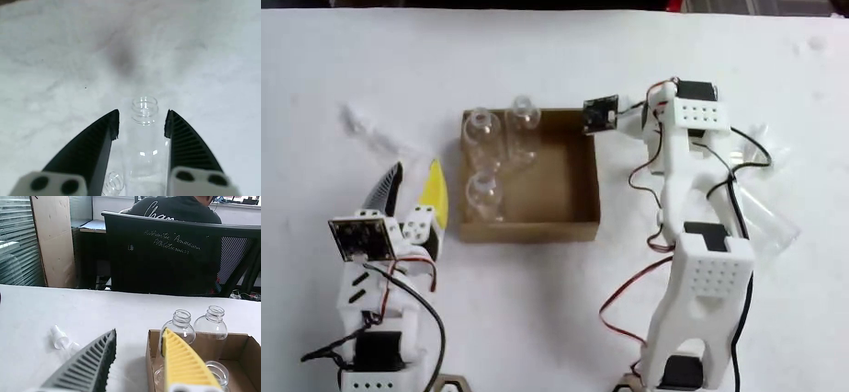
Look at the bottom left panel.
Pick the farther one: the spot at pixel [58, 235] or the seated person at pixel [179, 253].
The spot at pixel [58, 235].

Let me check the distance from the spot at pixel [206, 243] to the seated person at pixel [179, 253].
3.6 inches.

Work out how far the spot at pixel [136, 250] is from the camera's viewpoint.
27.5 inches.

